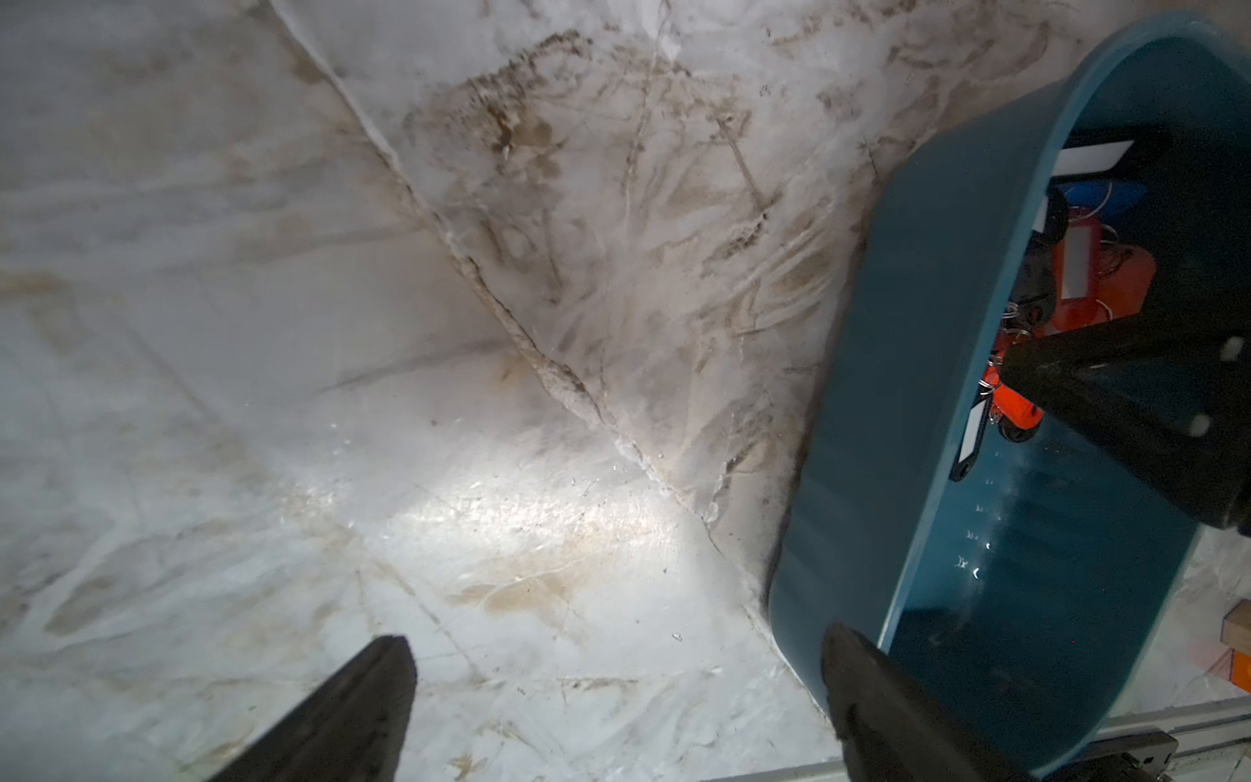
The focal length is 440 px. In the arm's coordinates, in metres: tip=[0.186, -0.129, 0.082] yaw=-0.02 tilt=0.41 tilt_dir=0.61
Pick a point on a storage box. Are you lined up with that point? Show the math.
Storage box: pixel (879, 407)
Where the gripper would land: (555, 507)
Offset right in the picture ≈ 0.104 m
Offset up in the picture ≈ 0.036 m
Picture right, in the arm's axes = (cos(yaw), sin(yaw)) = (cos(-0.02), sin(-0.02)) = (1.000, -0.020)
Picture up, in the arm's axes = (-sin(yaw), cos(yaw)) = (0.020, 1.000)
Move = offset right · picture right + offset up · picture up = 0.104 · (1.000, -0.020) + 0.036 · (0.020, 1.000) = (0.105, 0.034) m
Target = tip + move = (0.186, -0.129) + (0.105, 0.034) = (0.291, -0.095) m
Distance to move = √(0.105² + 0.034²) = 0.110 m
Lined up (within 0.02 m)? 0.110 ≥ 0.02, so no
